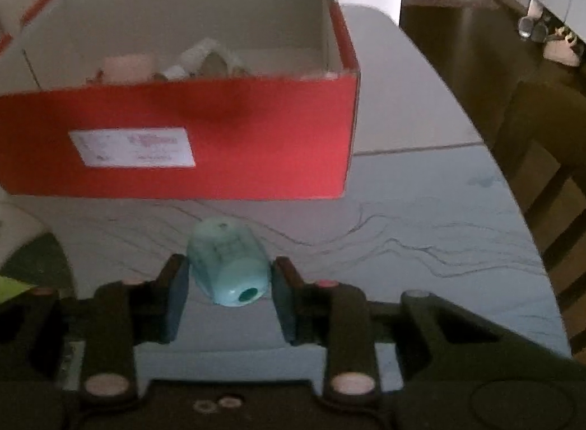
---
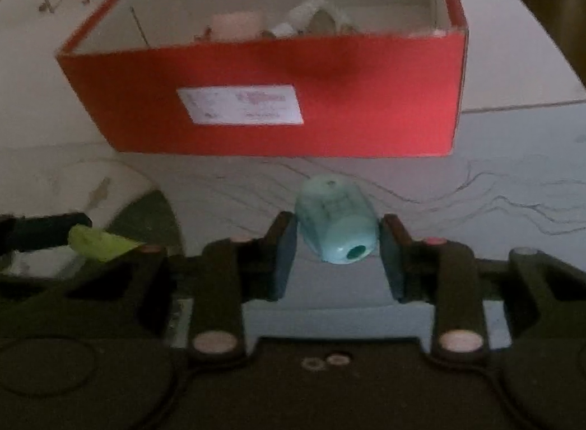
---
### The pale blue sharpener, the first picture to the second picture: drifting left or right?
Right

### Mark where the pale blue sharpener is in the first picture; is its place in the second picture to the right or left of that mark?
Right

